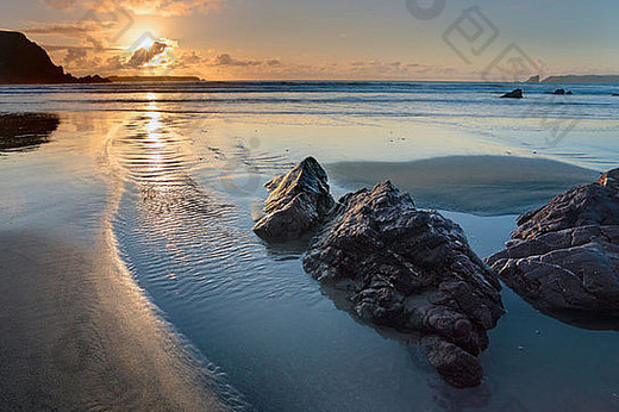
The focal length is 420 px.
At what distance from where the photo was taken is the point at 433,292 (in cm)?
375

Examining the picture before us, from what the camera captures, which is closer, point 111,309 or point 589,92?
point 111,309

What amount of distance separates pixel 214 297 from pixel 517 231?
414 centimetres

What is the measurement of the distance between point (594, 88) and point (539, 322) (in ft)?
247

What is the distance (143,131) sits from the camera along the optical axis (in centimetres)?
1588

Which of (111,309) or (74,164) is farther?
(74,164)

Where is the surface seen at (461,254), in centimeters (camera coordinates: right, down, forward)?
(143, 46, 404)

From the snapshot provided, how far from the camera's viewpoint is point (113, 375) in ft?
9.59

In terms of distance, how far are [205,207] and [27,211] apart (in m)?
2.63

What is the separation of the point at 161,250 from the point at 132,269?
54 centimetres

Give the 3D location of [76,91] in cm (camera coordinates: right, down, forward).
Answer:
(-3095, -1528, 5456)

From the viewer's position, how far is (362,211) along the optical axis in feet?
15.8

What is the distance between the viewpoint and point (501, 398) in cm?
290

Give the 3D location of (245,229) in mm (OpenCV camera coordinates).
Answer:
(-907, 329, 5918)

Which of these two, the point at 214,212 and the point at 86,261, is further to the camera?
the point at 214,212

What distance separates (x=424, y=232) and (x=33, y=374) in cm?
345

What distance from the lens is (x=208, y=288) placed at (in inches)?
167

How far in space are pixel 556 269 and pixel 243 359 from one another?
3.14 meters

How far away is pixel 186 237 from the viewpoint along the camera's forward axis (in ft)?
18.0

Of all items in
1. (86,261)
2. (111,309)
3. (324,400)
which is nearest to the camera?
(324,400)

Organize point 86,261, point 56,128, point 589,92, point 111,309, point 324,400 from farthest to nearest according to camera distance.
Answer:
point 589,92 → point 56,128 → point 86,261 → point 111,309 → point 324,400

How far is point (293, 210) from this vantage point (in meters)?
5.79

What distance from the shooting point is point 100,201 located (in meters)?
6.80
